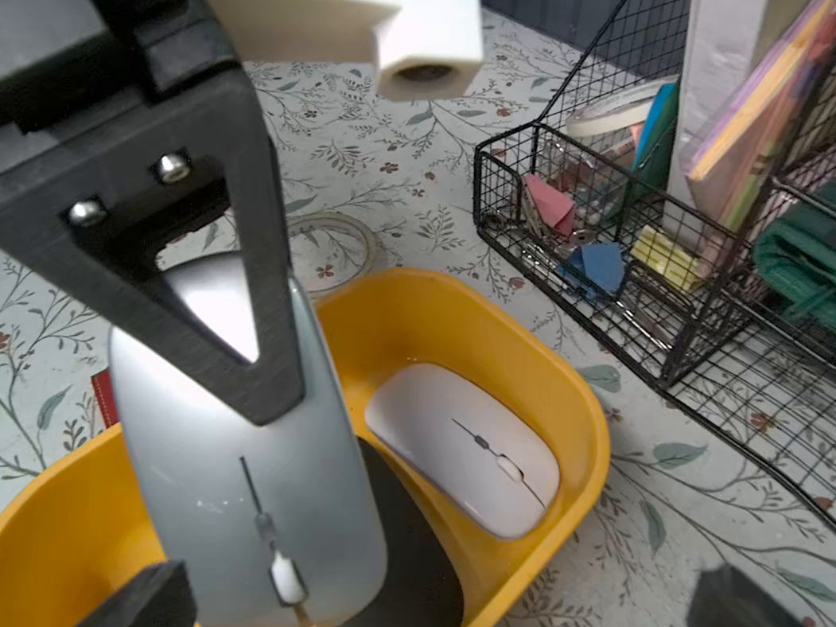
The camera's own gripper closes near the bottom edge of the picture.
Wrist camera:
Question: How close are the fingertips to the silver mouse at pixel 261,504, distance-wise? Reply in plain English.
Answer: Roughly 6.4 cm.

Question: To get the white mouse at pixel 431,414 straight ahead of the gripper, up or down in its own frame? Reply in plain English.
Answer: To aim directly at the white mouse at pixel 431,414, the end effector must shift, in its own frame, down.

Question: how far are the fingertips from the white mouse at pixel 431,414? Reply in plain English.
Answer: The fingertips are 18.8 cm from the white mouse at pixel 431,414.

